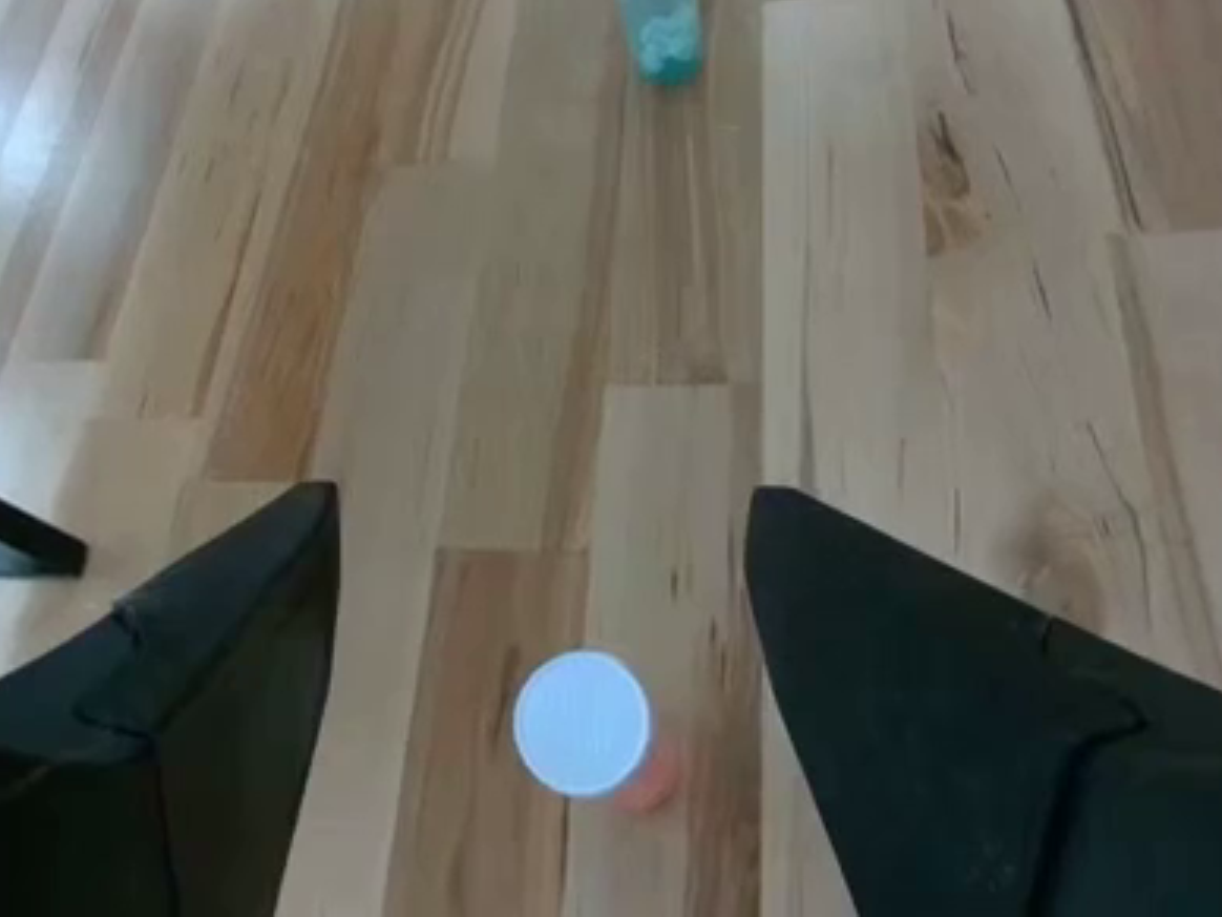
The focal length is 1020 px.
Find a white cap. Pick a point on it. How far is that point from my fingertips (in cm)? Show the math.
Where the fingertips would meet: at (565, 537), depth: about 11.0 cm
White cap: at (581, 726), depth: about 19.1 cm
Forward = object depth - fingertip depth = 19.1 - 11.0 = 8.1 cm
Right of the fingertips: about 1.1 cm
Down from the fingertips: about 5.0 cm
Distance = sqrt(forward^2 + right^2 + down^2) = sqrt(8.1^2 + 1.1^2 + 5.0^2) = 9.6 cm
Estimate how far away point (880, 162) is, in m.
0.301
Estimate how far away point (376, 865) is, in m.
0.251
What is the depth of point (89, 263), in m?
0.385
